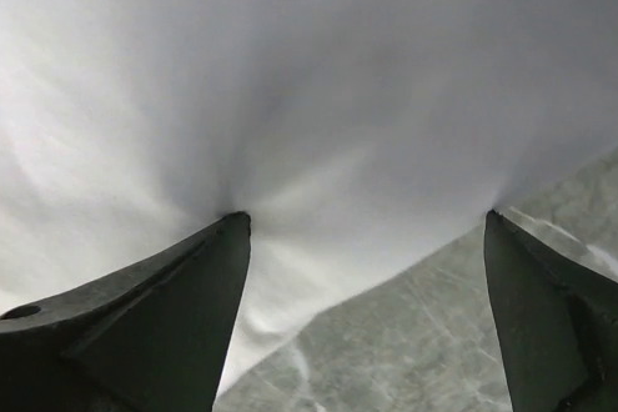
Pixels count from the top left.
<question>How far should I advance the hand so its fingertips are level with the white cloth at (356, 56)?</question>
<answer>The fingertips would come level with the white cloth at (356, 56) after a forward move of 29 mm.</answer>
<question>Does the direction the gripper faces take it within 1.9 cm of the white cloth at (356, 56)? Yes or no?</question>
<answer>No.</answer>
